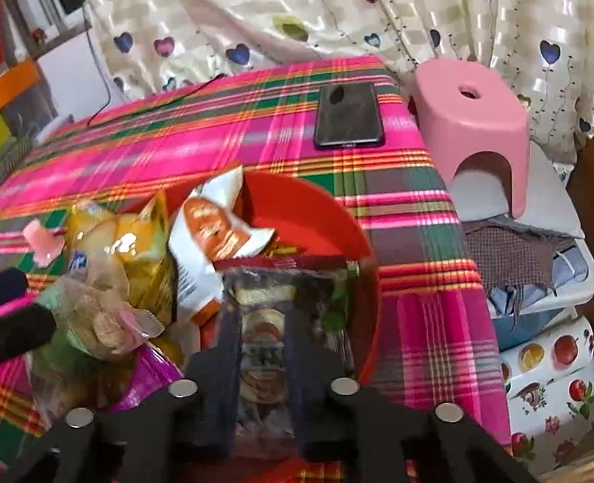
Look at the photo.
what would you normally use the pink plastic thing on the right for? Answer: it's a stool, so it's normally used for sitting on.
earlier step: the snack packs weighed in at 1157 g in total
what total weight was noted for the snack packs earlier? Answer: the snack packs weighed 1157 g in total.
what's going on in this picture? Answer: a gripper is reaching over a round red container of packaged snacks on a table with a bright plaid cloth, with a pink stool off to the side.
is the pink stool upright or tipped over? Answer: upright
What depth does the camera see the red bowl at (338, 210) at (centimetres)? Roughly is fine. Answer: ~20 cm.
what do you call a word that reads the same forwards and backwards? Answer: it's called a palindrome.
